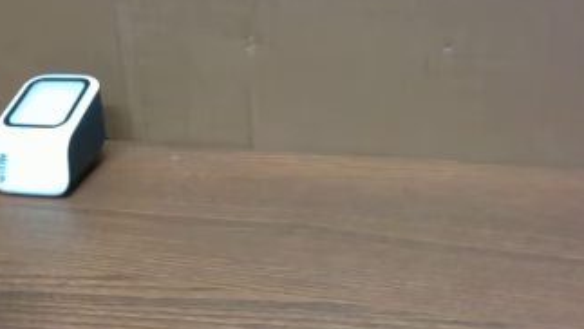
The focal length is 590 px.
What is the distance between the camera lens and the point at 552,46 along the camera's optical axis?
56.0 cm

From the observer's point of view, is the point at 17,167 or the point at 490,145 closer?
the point at 17,167

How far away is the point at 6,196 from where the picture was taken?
1.818 feet

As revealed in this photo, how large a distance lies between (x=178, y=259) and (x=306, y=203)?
13.8cm

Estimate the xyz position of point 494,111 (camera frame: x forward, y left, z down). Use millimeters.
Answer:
(594, -192, -51)

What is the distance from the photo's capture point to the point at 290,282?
426mm

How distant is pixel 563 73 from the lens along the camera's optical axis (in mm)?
569

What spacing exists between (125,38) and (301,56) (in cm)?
19.6

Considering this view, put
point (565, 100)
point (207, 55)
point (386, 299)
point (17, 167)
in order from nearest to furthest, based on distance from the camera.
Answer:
point (386, 299)
point (17, 167)
point (565, 100)
point (207, 55)

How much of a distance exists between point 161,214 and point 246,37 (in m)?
0.209

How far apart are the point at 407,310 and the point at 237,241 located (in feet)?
0.485

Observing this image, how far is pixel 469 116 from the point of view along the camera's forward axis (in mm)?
600

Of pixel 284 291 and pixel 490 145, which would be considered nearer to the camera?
pixel 284 291

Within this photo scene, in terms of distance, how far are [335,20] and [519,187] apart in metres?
0.232

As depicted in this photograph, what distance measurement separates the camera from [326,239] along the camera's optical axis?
48.2 cm

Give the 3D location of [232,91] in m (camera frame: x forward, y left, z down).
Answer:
(0.636, 0.066, -0.079)

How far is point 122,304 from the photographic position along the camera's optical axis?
40.1cm

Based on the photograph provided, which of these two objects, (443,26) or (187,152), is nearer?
(443,26)

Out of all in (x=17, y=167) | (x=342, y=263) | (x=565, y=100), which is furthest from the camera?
(x=565, y=100)

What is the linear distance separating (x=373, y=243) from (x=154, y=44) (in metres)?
0.327

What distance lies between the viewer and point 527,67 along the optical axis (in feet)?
1.877

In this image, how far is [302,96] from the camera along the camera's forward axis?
0.623 metres

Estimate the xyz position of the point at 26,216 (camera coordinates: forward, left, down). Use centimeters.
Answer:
(51.6, 24.6, 4.7)
